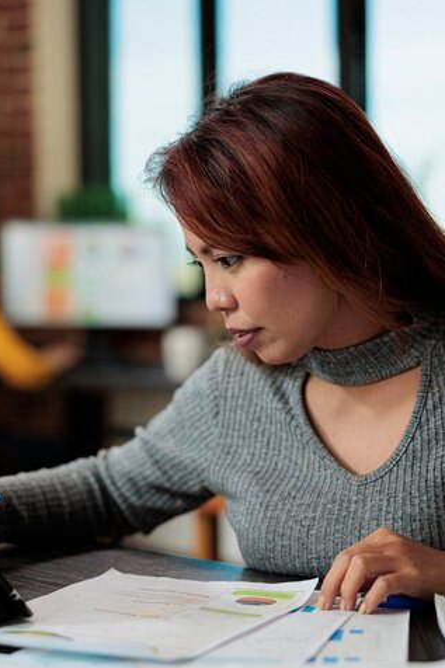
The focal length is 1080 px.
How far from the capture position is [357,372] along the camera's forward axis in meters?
1.34

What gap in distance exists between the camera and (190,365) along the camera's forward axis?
3.58m

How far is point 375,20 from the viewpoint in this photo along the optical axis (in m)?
3.71

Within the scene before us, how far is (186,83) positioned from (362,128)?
3.05m

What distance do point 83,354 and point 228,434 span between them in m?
2.76

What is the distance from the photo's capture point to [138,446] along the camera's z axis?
149cm

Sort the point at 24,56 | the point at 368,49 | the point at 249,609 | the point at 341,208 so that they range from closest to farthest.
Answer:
the point at 249,609, the point at 341,208, the point at 368,49, the point at 24,56

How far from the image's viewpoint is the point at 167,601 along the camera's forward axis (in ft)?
3.41

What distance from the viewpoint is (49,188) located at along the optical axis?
4.47 m

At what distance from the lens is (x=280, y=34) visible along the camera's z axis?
394 centimetres

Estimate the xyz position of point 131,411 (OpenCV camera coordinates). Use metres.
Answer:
(-0.35, 0.30, 4.18)

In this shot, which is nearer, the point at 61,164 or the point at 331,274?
the point at 331,274

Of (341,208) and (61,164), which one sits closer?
(341,208)

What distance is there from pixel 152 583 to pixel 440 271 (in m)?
0.52

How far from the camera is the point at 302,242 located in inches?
48.8

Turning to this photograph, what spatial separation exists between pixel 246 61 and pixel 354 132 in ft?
9.34

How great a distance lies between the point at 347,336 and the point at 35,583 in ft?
1.58

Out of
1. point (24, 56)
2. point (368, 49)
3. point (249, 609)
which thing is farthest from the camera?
point (24, 56)

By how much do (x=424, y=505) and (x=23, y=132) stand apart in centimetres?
350

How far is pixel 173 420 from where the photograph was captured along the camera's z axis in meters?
1.49

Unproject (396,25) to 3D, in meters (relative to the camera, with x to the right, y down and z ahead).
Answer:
(0.58, -1.03, 3.66)

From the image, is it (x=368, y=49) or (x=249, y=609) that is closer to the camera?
(x=249, y=609)

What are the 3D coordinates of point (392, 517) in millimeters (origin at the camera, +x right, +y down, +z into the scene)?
(196, 211, 1242)
